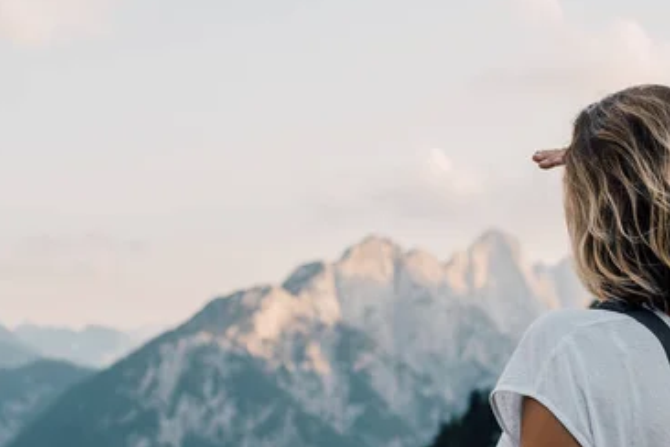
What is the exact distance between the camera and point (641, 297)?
10.8 feet

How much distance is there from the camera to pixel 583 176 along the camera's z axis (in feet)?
11.1

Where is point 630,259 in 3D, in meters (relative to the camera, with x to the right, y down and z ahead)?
(0.91, 0.11, 3.29)

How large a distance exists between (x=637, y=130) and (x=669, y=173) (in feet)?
0.57

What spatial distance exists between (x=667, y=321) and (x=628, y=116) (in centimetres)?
65

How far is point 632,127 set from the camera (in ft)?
11.0

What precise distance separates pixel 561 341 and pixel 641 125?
0.78 meters

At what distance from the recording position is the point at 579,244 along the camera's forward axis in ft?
11.2

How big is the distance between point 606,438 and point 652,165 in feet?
2.82

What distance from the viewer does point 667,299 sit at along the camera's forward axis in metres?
3.34

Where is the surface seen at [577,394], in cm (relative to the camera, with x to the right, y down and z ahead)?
(68, 48, 298)

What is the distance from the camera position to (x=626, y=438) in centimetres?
305

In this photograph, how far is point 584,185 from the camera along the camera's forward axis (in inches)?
133

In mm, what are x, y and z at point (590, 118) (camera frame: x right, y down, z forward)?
(824, -338, 3480)

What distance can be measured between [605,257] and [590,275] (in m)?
0.08

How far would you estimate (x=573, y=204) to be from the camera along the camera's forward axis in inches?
136

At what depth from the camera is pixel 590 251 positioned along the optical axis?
3.36 m

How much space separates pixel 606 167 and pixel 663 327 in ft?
1.70
